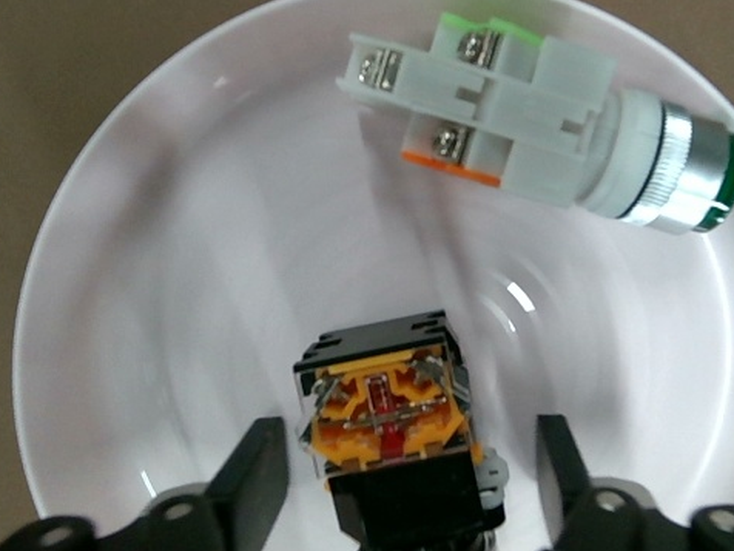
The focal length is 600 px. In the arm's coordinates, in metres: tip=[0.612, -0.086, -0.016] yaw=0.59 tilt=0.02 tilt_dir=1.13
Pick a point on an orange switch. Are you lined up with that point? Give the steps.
Orange switch: pixel (390, 425)
Going straight down, the gripper lands at: (410, 439)
Offset right in the picture: about -0.003 m
Offset up in the picture: about 0.021 m
Picture right, in the arm's axes = (cos(yaw), sin(yaw)) = (cos(0.59), sin(0.59)) = (0.831, 0.556)
Picture up, in the arm's axes = (-sin(yaw), cos(yaw)) = (-0.556, 0.831)
Move = offset right * picture right + offset up * picture up = -0.003 * (0.831, 0.556) + 0.021 * (-0.556, 0.831) = (-0.014, 0.016) m
New position = tip + move = (0.612, -0.086) + (-0.014, 0.016) = (0.598, -0.070) m
Length of the move = sqrt((-0.014)^2 + 0.016^2) = 0.021 m
Lined up (within 0.02 m)? 0.021 >= 0.02, so no
